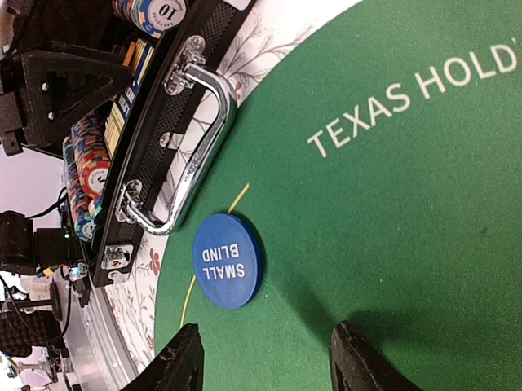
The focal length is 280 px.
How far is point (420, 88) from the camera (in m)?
0.08
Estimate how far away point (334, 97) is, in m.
0.10
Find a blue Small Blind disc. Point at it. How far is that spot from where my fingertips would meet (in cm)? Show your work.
Where the fingertips would meet: at (265, 336), depth: about 9.3 cm
Blue Small Blind disc: at (227, 261), depth: about 13.1 cm
Ahead = object depth - fingertip depth = 13.1 - 9.3 = 3.8 cm
Right of the fingertips: about -1.8 cm
Down from the fingertips: about -2.0 cm
Straight-line distance = sqrt(ahead^2 + right^2 + down^2) = sqrt(3.8^2 + (-1.8)^2 + (-2.0)^2) = 4.7 cm
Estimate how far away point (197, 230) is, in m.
0.15
